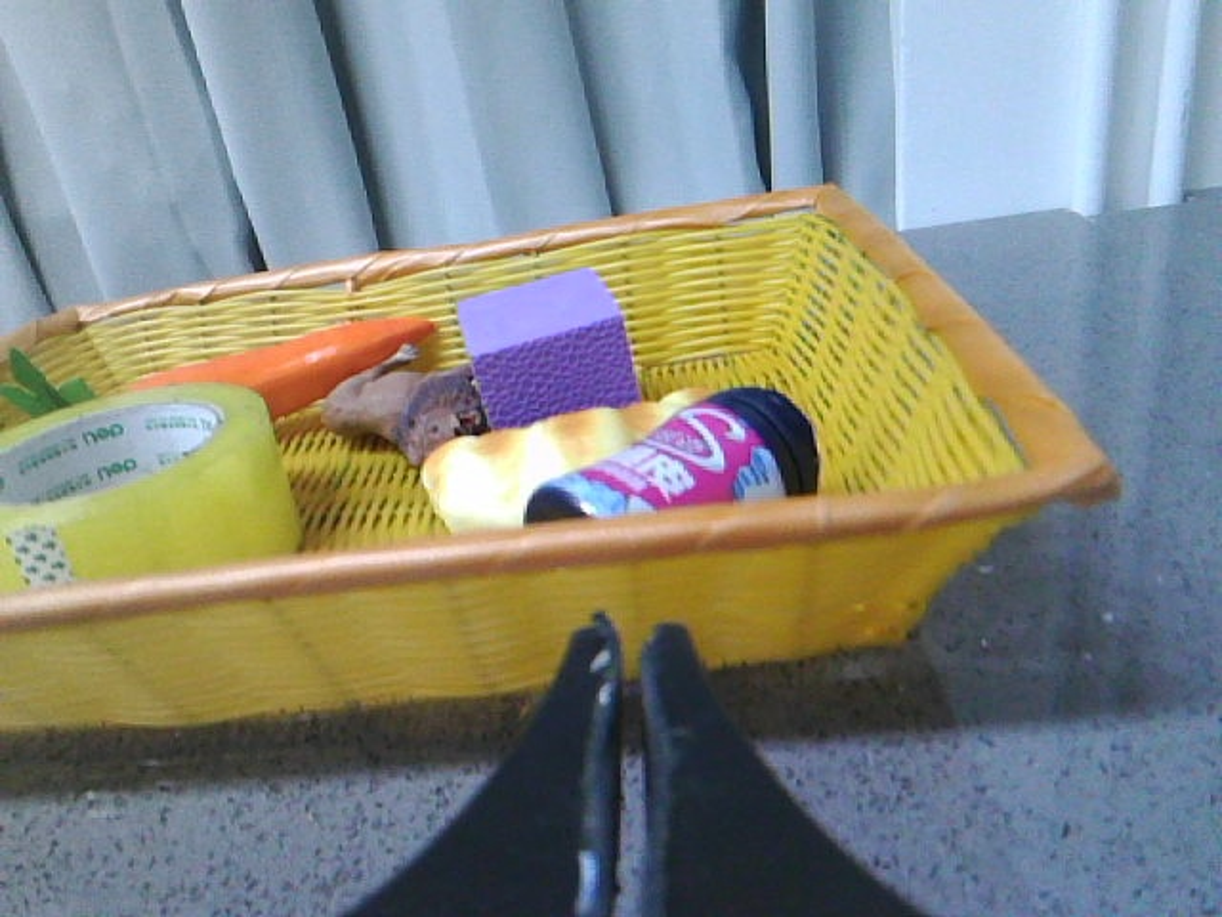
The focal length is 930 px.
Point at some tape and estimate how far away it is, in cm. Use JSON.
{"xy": [159, 478], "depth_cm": 29.2}
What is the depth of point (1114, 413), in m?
0.36
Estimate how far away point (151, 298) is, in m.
0.47
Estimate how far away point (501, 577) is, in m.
0.21
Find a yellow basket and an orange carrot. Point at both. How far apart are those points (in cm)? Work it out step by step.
Yellow basket: pixel (787, 291), depth ≈ 42.6 cm
Orange carrot: pixel (298, 371), depth ≈ 42.0 cm
Offset across the image ≈ 22.3 cm
Depth offset = 42.6 − 42.0 = 0.6 cm
Distance = √(offset across the image² + depth offset²) = √(22.3² + 0.6²) = 22.3 cm
